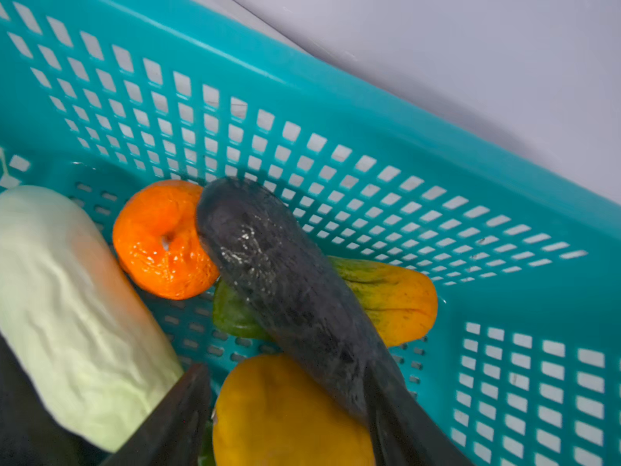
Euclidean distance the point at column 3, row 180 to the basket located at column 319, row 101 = 168 mm
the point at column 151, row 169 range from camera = 149 mm
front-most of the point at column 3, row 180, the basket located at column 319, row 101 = the basket located at column 319, row 101
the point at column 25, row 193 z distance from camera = 105 mm
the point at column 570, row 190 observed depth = 116 mm
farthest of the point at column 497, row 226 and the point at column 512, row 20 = the point at column 512, row 20
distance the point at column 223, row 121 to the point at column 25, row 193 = 95 mm
